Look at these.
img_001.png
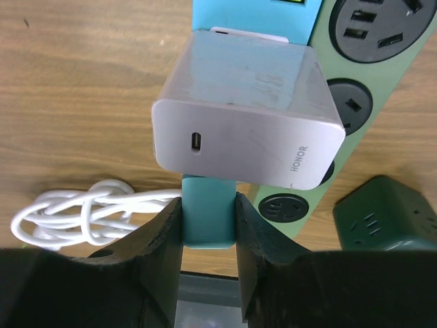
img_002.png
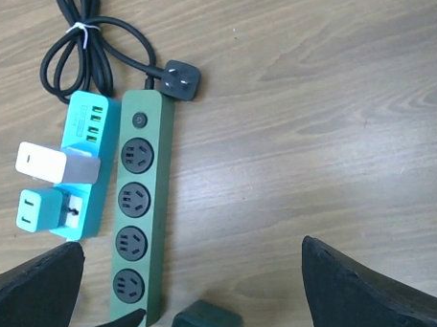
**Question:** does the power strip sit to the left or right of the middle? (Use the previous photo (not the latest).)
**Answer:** right

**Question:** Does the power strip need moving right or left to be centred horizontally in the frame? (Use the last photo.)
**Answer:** right

